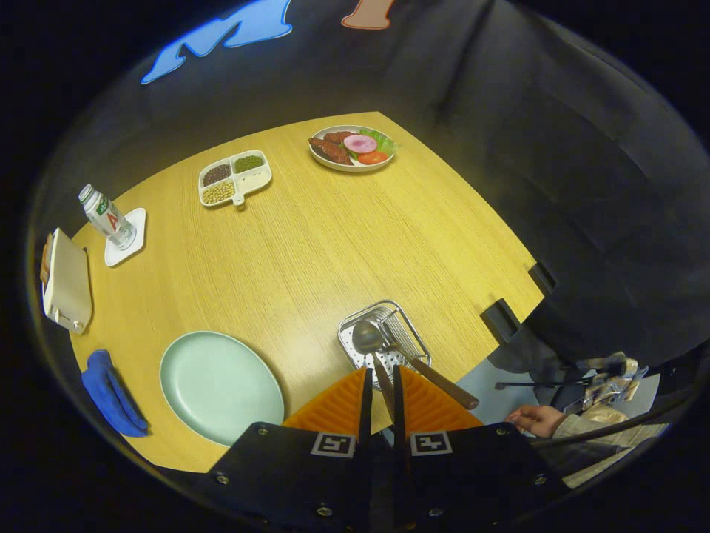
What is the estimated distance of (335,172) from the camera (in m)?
0.511

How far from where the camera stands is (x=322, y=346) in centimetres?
32.2

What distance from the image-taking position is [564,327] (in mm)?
753

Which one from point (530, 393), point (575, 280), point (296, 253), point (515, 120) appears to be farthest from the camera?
point (530, 393)

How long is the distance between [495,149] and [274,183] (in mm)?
700

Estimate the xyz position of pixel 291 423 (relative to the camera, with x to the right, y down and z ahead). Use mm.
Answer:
(-29, 74, 75)

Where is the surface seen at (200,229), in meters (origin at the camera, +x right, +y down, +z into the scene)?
(-0.310, -0.084, 0.394)

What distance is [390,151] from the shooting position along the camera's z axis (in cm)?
53.8

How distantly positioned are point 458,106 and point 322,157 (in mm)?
570

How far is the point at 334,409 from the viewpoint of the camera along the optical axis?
90 millimetres

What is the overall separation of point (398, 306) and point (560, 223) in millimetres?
698

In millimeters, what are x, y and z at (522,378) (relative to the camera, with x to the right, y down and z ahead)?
(1013, 813, 1043)

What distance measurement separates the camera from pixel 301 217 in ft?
1.427

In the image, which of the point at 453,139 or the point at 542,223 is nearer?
the point at 542,223

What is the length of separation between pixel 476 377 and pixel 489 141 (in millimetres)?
1302

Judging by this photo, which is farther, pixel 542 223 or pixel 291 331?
pixel 542 223

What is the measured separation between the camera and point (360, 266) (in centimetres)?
39.6

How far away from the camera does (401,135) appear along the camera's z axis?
653 mm

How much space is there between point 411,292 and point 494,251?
22.8cm

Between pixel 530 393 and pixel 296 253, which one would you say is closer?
pixel 296 253

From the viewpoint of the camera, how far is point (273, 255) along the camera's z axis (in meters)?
0.389

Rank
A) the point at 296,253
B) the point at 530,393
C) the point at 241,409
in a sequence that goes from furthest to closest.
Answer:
the point at 530,393 > the point at 296,253 > the point at 241,409

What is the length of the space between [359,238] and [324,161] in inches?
9.52
